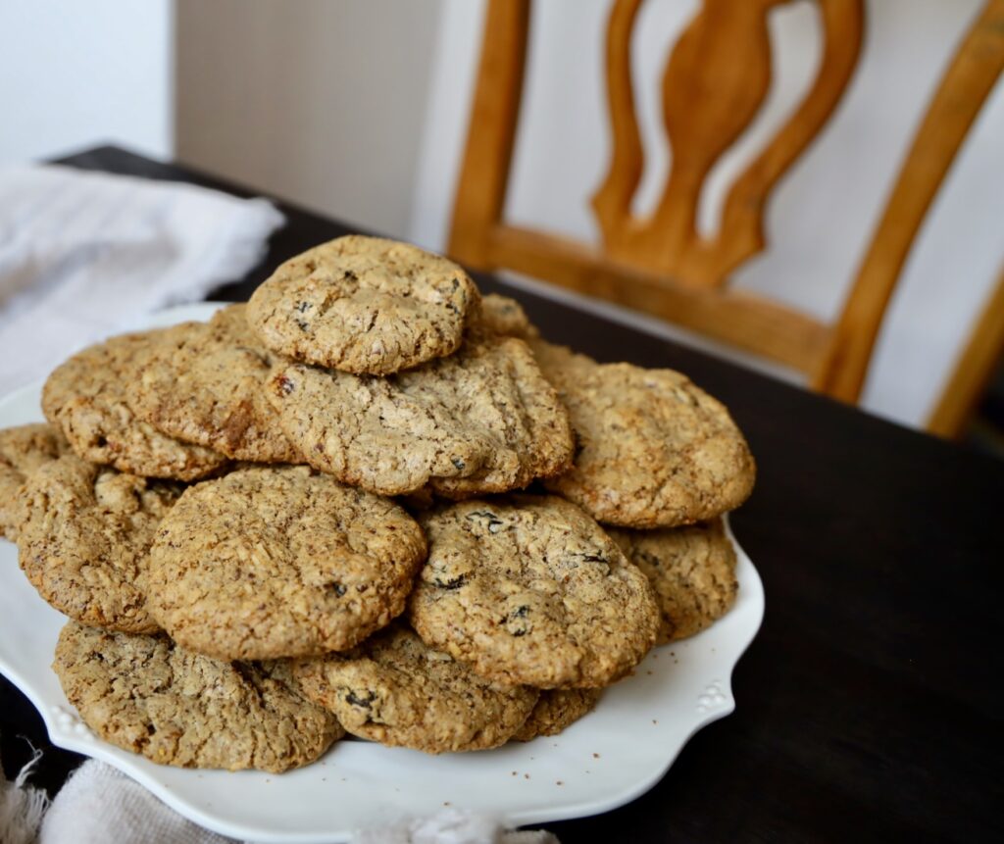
Give me the depth of the cookie at 430,422. (Unit: centimetres) ~41.9cm.
Give me the range from the camera to the spot at 420,285. (Unit: centimetres) ~44.9cm.
Distance of the spot at 191,705 from the lens? (Unit: centimetres) ~40.2cm.
The cookie at 430,422 and the spot at 39,666: distance? (Unit: centimetres) ~12.7cm.
distance from camera to the spot at 39,666? (Unit: centimetres) ~41.1cm.
Tell me the distance from the viewpoint to the spot at 85,714. (Unit: centimetres) ~39.6cm.
